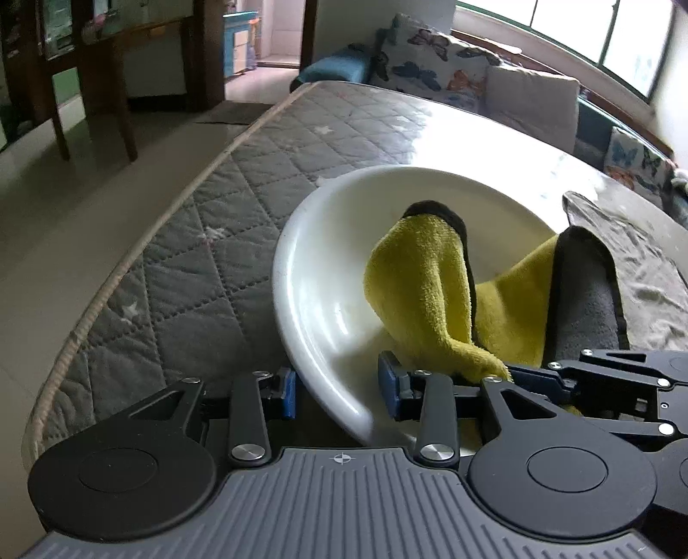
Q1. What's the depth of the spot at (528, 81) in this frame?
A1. 125.1 cm

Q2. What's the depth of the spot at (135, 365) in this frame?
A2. 16.0 cm

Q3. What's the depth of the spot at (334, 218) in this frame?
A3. 19.6 cm

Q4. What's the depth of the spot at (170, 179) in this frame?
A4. 140.9 cm

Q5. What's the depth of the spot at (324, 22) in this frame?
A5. 145.2 cm

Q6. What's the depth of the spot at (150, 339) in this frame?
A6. 17.2 cm

